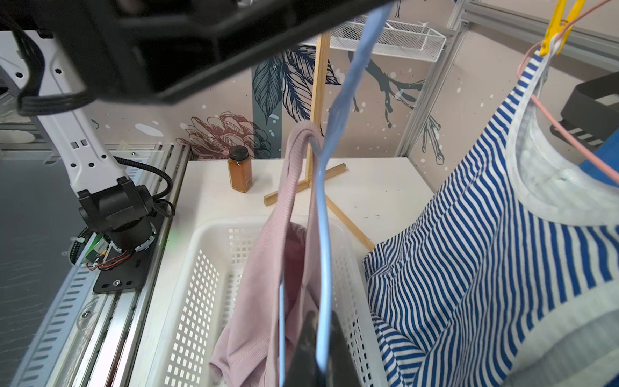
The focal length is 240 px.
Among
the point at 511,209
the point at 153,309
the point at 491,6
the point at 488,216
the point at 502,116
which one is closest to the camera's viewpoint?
the point at 511,209

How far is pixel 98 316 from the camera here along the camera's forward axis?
39.4 centimetres

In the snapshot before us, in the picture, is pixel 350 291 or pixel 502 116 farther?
pixel 350 291

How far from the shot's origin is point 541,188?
0.682 feet

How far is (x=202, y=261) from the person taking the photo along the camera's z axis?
389 millimetres

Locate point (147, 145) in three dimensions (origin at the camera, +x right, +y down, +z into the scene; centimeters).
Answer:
(-46.5, -12.9, 69.4)

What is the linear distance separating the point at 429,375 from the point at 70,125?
546mm

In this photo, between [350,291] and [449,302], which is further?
[350,291]

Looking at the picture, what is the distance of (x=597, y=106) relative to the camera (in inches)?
10.46

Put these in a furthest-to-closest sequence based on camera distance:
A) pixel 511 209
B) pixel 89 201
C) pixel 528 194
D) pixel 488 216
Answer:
pixel 89 201 → pixel 488 216 → pixel 511 209 → pixel 528 194

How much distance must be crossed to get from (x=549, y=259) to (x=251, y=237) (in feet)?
1.285

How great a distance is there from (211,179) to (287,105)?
0.953ft

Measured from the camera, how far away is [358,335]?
0.339 m

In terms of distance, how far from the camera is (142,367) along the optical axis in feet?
1.172

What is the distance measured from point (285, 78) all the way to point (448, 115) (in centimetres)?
49.5

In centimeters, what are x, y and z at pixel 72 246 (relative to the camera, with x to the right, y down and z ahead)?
(-44.7, 9.4, 46.5)

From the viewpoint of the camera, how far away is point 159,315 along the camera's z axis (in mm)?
406

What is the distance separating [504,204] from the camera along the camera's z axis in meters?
0.252

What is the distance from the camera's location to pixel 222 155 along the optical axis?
75.7cm

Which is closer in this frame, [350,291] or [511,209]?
[511,209]

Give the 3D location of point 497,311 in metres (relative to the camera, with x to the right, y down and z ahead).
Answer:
(0.169, 0.098, 0.207)

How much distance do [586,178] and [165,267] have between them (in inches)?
23.14

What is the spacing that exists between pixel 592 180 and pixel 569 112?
7.87 inches
